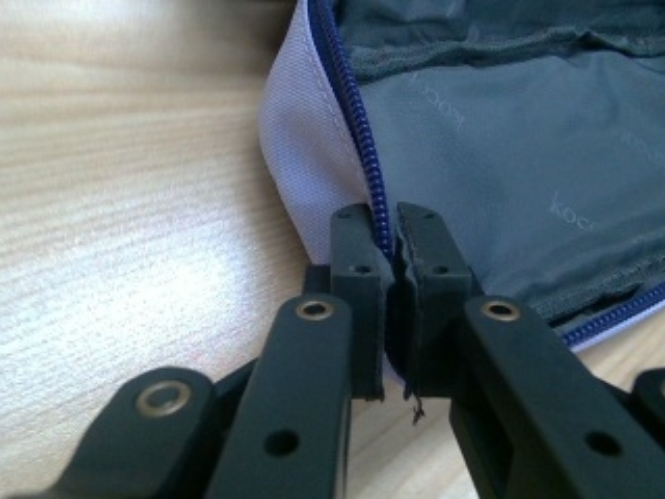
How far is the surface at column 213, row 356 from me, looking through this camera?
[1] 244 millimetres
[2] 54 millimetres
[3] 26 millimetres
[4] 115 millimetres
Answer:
[4] 115 millimetres
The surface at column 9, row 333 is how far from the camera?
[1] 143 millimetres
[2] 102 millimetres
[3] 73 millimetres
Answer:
[2] 102 millimetres
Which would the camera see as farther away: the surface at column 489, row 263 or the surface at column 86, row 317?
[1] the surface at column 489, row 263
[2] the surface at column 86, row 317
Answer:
[1] the surface at column 489, row 263
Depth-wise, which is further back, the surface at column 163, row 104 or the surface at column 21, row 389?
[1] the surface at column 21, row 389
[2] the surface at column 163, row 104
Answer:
[2] the surface at column 163, row 104
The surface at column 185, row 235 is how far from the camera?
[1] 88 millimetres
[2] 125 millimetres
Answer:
[2] 125 millimetres
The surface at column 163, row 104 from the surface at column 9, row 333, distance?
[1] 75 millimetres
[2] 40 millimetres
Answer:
[1] 75 millimetres
